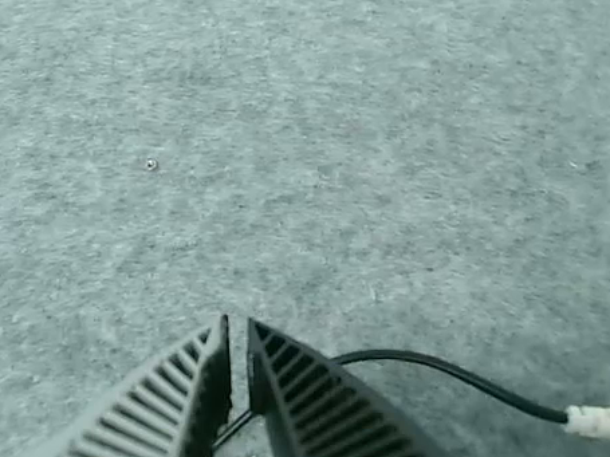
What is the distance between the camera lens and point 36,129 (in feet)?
0.782

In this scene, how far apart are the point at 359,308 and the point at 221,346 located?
0.084m

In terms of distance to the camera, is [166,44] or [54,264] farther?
[166,44]

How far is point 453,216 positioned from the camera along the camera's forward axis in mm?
208

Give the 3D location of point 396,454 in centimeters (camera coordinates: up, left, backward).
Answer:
(-3.2, -1.3, -8.7)

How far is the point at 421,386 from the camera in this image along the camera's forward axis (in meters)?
0.182

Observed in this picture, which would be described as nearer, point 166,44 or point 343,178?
point 343,178

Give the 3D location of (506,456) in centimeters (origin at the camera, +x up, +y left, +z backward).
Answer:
(-6.3, -5.6, -17.3)

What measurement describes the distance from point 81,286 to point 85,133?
0.067 meters

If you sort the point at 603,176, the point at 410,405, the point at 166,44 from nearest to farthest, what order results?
1. the point at 410,405
2. the point at 603,176
3. the point at 166,44

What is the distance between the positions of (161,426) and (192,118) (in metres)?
0.164

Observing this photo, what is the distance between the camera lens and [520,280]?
0.642ft

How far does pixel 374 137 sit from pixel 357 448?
0.498 feet

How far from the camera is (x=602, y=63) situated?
0.772 feet

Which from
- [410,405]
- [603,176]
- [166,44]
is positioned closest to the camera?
[410,405]

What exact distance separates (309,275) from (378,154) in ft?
0.178

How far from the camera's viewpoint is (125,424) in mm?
91

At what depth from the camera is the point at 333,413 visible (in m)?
0.097

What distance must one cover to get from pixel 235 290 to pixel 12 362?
73 millimetres

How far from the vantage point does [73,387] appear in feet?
0.607

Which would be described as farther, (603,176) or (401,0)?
(401,0)

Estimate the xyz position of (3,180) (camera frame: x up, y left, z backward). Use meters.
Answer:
(0.018, 0.113, -0.226)

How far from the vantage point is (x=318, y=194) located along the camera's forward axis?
215 millimetres
